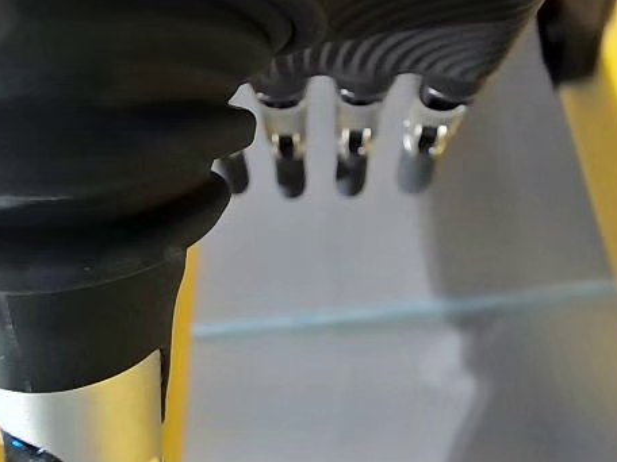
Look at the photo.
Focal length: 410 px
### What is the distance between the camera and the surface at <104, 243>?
Approximately 0.062 metres.

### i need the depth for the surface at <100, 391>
Approximately 0.079 metres.

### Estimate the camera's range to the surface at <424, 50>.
Approximately 0.095 metres.

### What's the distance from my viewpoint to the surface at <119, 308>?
Approximately 0.072 metres.

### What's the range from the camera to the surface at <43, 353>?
Approximately 0.070 metres.

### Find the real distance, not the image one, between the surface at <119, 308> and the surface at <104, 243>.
Approximately 0.015 metres.

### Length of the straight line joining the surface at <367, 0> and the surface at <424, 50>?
Approximately 0.030 metres.

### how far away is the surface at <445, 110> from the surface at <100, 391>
Approximately 0.140 metres.

